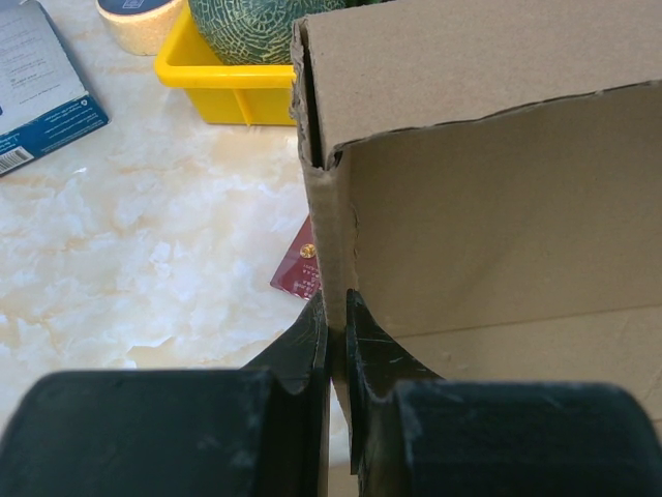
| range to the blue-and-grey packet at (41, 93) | 0.337 m. |
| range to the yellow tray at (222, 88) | 0.297 m. |
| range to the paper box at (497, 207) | 0.175 m. |
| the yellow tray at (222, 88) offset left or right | Left: 0.087 m. |
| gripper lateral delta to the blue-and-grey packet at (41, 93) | Left: 0.252 m. |
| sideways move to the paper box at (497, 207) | Right: 0.068 m. |
